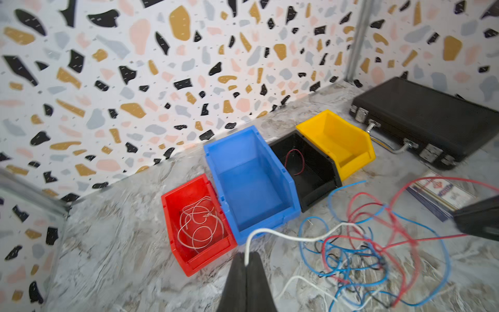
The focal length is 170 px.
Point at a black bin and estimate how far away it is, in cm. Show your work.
Position in the image: (319, 167)
Endpoints: (291, 132), (323, 197)
Apparent size = sqrt((323 - 291)^2 + (197 - 132)^2) = 72 px
Physical size: about 18.1 cm
Depth = focal length * physical size / apparent size = 170 * 18.1 / 72 = 42.7 cm
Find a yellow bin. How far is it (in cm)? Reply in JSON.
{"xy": [343, 141], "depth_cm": 49.9}
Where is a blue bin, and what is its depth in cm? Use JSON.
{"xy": [253, 181], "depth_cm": 50.4}
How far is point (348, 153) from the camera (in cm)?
49.9
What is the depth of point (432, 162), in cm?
44.0
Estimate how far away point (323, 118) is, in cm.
51.9
